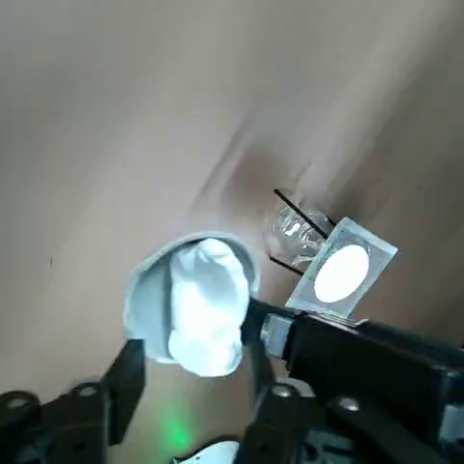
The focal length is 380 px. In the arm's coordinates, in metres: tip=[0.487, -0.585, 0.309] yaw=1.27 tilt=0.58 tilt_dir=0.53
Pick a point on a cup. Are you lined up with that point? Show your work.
Cup: pixel (143, 280)
Going straight down, the gripper lands at: (170, 310)
Offset right in the picture ≈ -0.008 m
Offset up in the picture ≈ 0.010 m
Picture right, in the arm's axes = (cos(yaw), sin(yaw)) = (cos(1.27), sin(1.27)) = (0.296, 0.955)
Picture up, in the arm's axes = (-sin(yaw), cos(yaw)) = (-0.955, 0.296)
Move = offset right × picture right + offset up × picture up = -0.008 × (0.296, 0.955) + 0.010 × (-0.955, 0.296) = (-0.012, -0.005) m
Target = tip + move = (0.487, -0.585) + (-0.012, -0.005) = (0.475, -0.590) m
Distance to move = √((-0.012)² + (-0.005)²) = 0.013 m
Lined up (within 0.02 m)? 0.013 < 0.02, so yes
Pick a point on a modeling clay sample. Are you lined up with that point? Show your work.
Modeling clay sample: pixel (207, 305)
Going straight down, the gripper lands at: (170, 310)
Offset right in the picture ≈ 0.014 m
Offset up in the picture ≈ 0.005 m
Picture right, in the arm's axes = (cos(yaw), sin(yaw)) = (cos(1.27), sin(1.27)) = (0.296, 0.955)
Picture up, in the arm's axes = (-sin(yaw), cos(yaw)) = (-0.955, 0.296)
Move = offset right × picture right + offset up × picture up = 0.014 × (0.296, 0.955) + 0.005 × (-0.955, 0.296) = (-0.001, 0.015) m
Target = tip + move = (0.487, -0.585) + (-0.001, 0.015) = (0.486, -0.570) m
Distance to move = √((-0.001)² + 0.015²) = 0.015 m
Lined up (within 0.02 m)? 0.015 < 0.02, so yes
